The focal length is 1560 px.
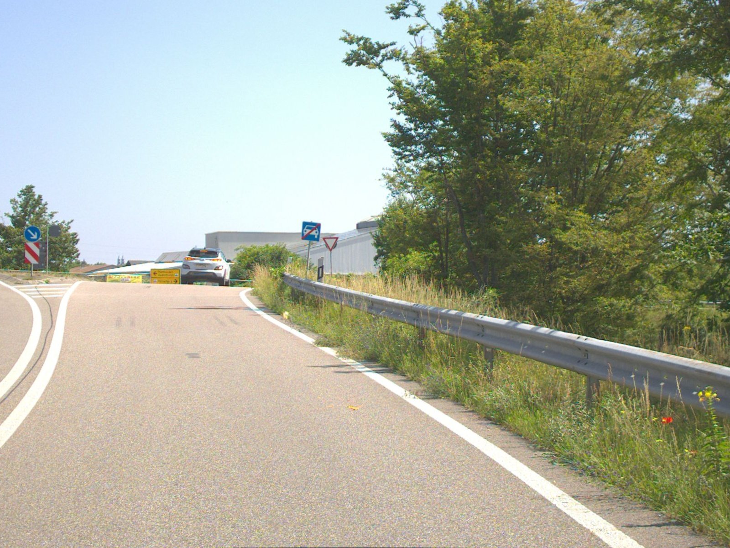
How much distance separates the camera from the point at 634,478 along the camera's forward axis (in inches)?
381

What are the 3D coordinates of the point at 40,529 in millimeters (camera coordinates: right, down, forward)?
(-1735, 1358, 8328)

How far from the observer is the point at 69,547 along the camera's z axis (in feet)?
26.4

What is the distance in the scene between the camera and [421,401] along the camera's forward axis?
15.4 m

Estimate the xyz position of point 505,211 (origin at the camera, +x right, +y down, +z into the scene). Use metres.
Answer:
(3.15, -1.39, 35.18)

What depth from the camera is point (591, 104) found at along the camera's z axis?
34.8 m

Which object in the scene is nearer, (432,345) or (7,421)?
(7,421)

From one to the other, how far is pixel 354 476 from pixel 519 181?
25.7 m

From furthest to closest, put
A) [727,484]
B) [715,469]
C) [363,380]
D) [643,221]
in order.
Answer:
[643,221] > [363,380] > [715,469] > [727,484]

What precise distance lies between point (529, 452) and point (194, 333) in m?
15.3

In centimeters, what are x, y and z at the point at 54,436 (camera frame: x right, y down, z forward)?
(-254, 132, 1274)

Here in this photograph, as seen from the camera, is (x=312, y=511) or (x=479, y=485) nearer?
(x=312, y=511)

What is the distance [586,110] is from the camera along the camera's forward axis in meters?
34.9

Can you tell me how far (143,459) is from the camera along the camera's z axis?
444 inches

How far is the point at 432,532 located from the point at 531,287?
1005 inches

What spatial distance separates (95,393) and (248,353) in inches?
231

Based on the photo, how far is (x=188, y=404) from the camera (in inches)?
598

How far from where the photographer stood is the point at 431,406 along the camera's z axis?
49.0 feet

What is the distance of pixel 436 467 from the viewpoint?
10934 mm

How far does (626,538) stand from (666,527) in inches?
23.0

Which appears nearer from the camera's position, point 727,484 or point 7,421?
point 727,484

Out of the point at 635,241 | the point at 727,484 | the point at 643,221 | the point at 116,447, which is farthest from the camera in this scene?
the point at 643,221

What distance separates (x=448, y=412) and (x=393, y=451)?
2811 mm
